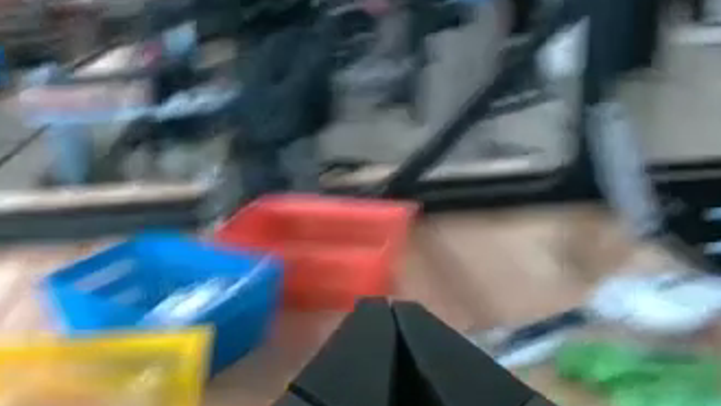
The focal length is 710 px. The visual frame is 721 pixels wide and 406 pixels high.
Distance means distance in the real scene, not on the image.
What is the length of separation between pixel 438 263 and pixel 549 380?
0.21 meters

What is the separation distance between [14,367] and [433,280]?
1.129 feet

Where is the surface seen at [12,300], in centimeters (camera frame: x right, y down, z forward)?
(-30.6, 8.5, 60.0)

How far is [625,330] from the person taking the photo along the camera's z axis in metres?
0.52

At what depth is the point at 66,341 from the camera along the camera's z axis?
0.43 metres

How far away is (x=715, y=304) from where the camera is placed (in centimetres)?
53.3

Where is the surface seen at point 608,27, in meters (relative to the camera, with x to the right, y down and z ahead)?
(0.259, -0.184, 0.760)

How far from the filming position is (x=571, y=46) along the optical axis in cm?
78.3

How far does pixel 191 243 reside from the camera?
57.2 centimetres

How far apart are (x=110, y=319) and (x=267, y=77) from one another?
198 millimetres

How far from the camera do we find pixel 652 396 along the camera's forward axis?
420 mm

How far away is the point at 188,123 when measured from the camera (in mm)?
487

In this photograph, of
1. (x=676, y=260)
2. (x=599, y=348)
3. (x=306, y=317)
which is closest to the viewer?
(x=599, y=348)

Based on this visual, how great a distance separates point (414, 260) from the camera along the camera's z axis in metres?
0.66

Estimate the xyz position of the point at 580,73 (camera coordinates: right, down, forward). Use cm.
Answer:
(23.6, -14.0, 78.2)

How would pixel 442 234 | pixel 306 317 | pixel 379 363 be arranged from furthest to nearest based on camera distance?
pixel 442 234 > pixel 306 317 > pixel 379 363

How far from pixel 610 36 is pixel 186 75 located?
1.576 ft

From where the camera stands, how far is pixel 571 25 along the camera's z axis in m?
0.78

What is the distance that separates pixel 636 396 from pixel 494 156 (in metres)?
0.48

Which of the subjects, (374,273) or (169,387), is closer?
(169,387)

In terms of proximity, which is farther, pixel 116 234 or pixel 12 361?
pixel 116 234

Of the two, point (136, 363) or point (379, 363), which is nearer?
point (379, 363)

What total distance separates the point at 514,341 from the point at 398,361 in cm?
44.3
